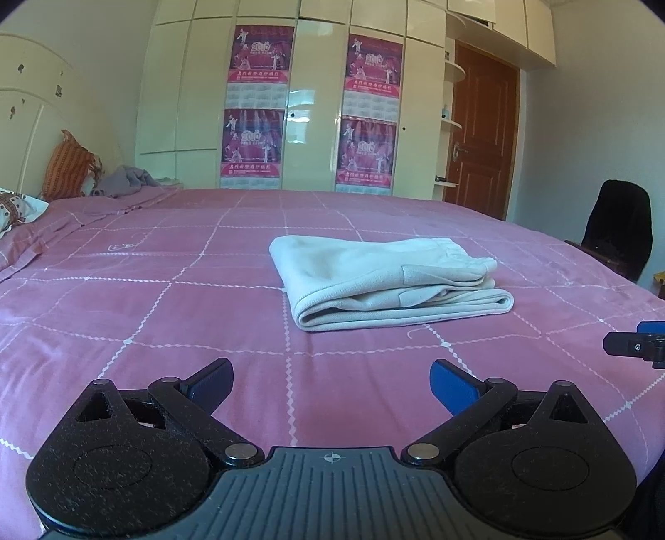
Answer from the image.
What's the z-distance of the spot at pixel (156, 83) from the camera?
[A] 2.34 meters
[B] 1.42 meters
B
Camera distance of the spot at pixel (333, 196)?
[A] 1.27 meters
[B] 0.69 meters
[C] 2.31 meters
[D] 4.21 meters
A
Where along the depth axis is the spot at pixel (215, 113), counting from the camera?
[A] 2.93 meters
[B] 5.35 meters
[C] 1.61 meters
[D] 0.88 meters
C
What's the distance from my viewpoint to the spot at pixel (430, 56)?
[A] 7.07 meters
[B] 1.67 meters
[C] 3.44 meters
[D] 14.54 meters
B
Tell me the distance from the camera to the spot at pixel (527, 161).
[A] 0.48 meters
[B] 1.44 meters
[C] 0.83 meters
[D] 2.49 meters
D
What's the camera depth reading for the spot at pixel (153, 156)?
[A] 2.77 meters
[B] 1.63 meters
B
Measure how far the spot at pixel (527, 161) and the spot at pixel (226, 300) are from each other.
[A] 2.14 meters
[B] 4.92 meters
[C] 3.24 meters
C
Roughly how far is the spot at pixel (215, 113) from the spot at pixel (430, 56) in the actual scene?
[A] 1.52 meters
[B] 0.86 meters
[C] 0.48 meters
A
